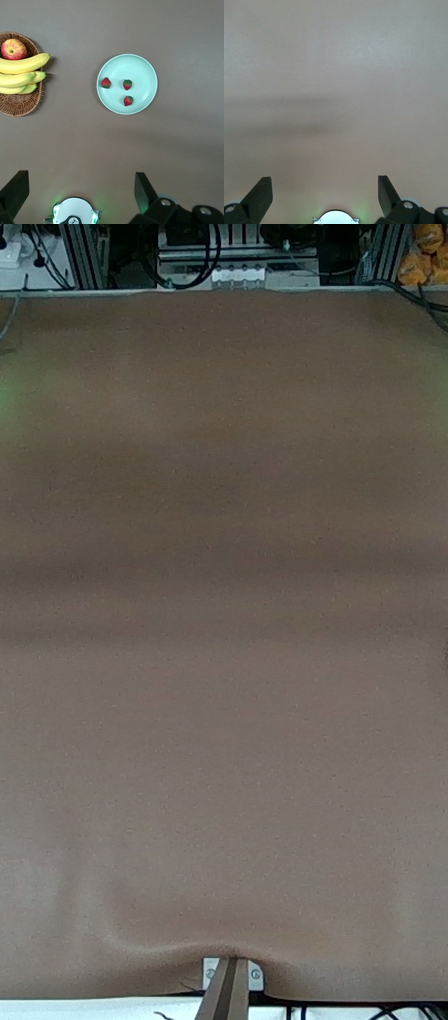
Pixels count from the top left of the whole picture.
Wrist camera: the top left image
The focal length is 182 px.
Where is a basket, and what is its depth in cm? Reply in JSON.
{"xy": [13, 102], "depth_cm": 65.8}
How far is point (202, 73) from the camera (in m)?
0.593
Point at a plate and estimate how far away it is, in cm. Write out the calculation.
Pixel: (143, 67)
Endpoints: (96, 84), (157, 84)
Apparent size = 157 − 96 = 61 px
Physical size ≈ 20.0 cm
Depth = focal length × physical size / apparent size = 182 × 20.0 / 61 = 59.7 cm
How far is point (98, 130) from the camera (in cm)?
66.8
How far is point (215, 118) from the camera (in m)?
0.625
